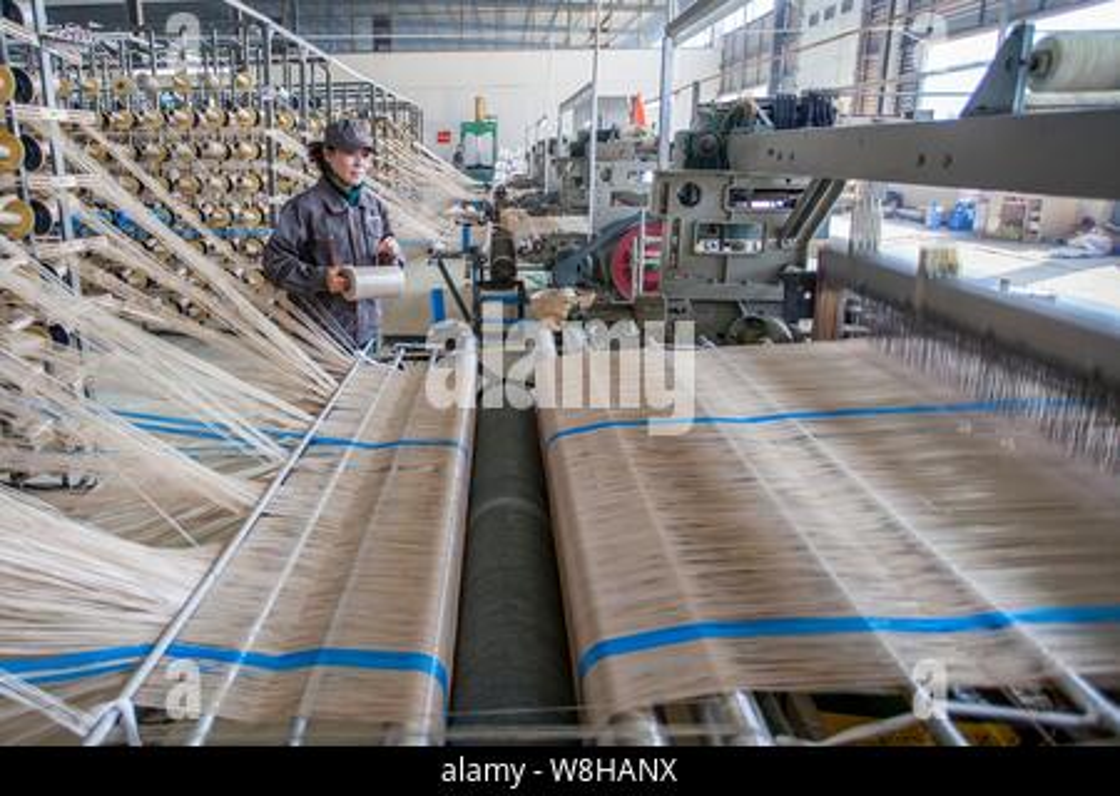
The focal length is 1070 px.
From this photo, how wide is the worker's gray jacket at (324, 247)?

52.4 centimeters.

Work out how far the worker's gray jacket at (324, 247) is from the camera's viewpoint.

427.1 centimeters.

